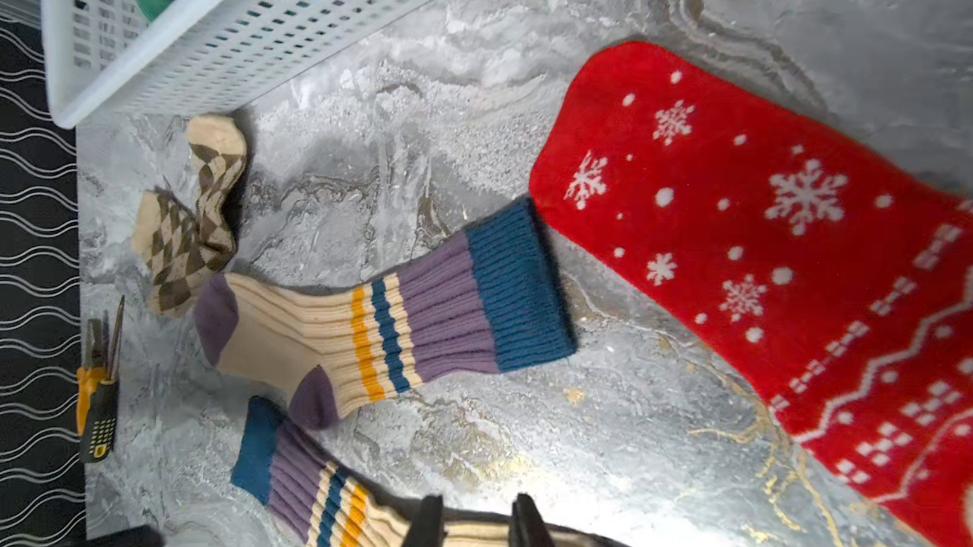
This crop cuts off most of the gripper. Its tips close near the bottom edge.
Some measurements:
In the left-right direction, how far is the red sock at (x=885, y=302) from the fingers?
0.127 m right

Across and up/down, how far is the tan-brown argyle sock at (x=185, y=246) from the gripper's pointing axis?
0.269 m left, then 0.042 m down

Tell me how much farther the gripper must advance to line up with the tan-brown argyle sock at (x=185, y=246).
0.277 m

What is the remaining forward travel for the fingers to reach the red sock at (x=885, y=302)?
0.052 m

